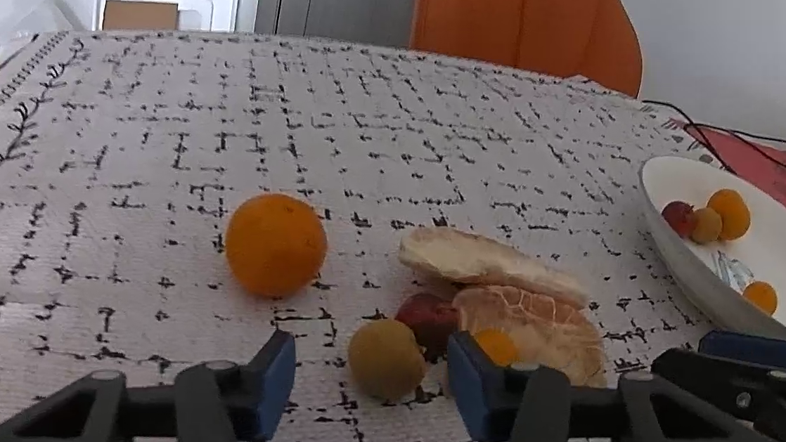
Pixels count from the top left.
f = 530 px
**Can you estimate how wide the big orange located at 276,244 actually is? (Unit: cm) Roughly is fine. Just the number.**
4

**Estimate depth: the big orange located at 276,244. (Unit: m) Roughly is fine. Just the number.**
0.19

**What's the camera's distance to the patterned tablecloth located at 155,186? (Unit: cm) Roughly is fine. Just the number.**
24

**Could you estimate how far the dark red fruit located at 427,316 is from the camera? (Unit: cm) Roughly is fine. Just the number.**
19

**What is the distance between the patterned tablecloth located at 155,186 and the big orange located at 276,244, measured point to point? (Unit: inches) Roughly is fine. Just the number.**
4

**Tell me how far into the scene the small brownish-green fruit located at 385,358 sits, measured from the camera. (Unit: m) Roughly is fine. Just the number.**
0.17

